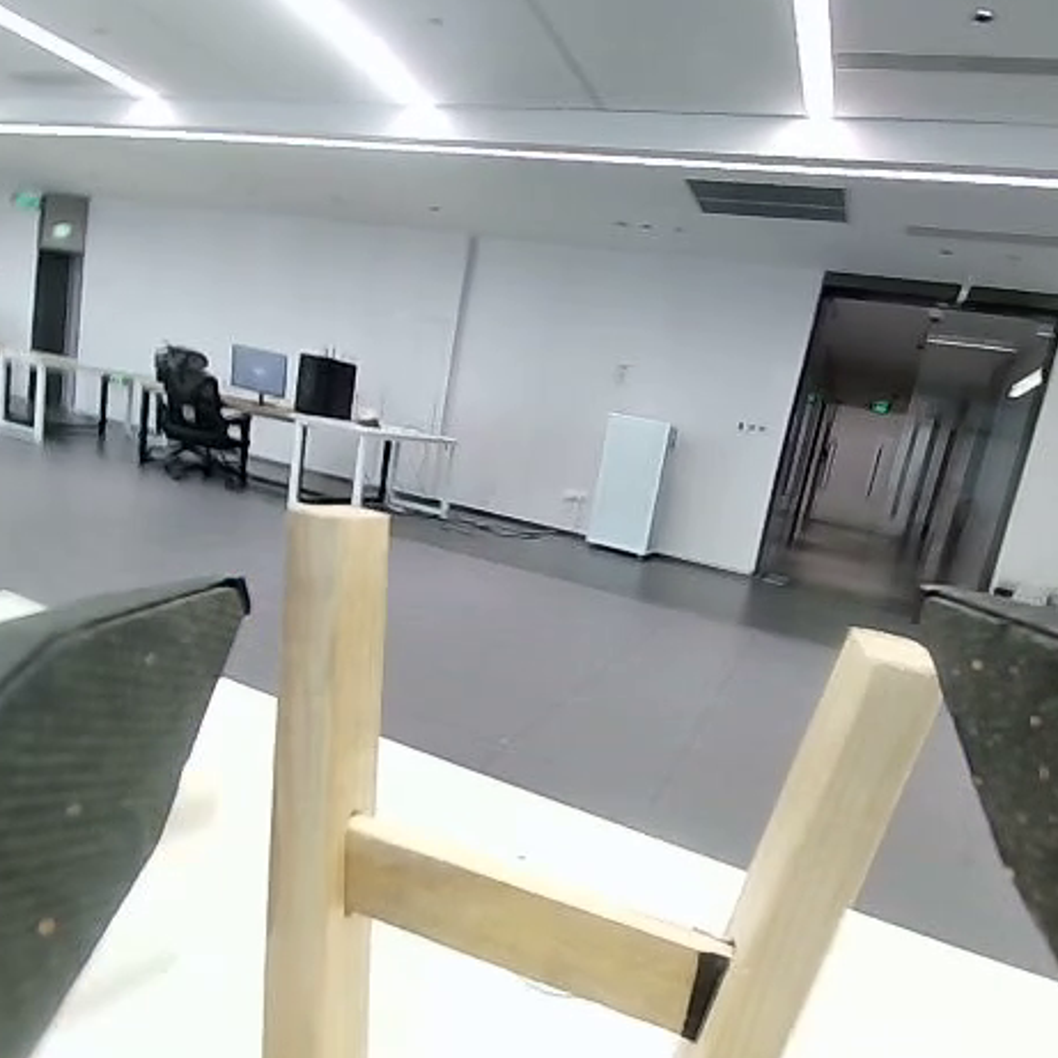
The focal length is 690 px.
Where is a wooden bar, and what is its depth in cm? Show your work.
Pixel: (510, 916)
Opposite edges: (347, 857), (711, 991)
Size in the image = sqrt((711 - 347)**2 + (991 - 857)**2) = 388 px
Real size ~ 9.8 cm
Distance from the camera = focal length * real size / size in the image = 690 * 9.8 / 388 = 17.4 cm
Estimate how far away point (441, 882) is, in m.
0.180
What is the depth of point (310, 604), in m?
0.176
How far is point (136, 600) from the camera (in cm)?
7.5
